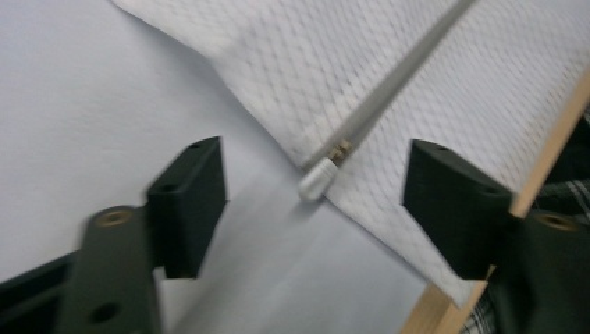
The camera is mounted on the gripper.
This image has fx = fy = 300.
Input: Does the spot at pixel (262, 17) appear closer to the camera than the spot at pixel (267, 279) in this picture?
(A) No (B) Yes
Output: (A) No
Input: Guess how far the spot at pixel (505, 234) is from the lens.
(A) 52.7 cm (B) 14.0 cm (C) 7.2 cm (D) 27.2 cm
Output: (C) 7.2 cm
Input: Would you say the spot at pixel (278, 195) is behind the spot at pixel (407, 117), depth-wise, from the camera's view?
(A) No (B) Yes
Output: (A) No
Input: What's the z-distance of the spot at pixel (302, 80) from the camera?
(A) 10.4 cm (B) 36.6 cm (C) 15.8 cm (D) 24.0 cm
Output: (C) 15.8 cm
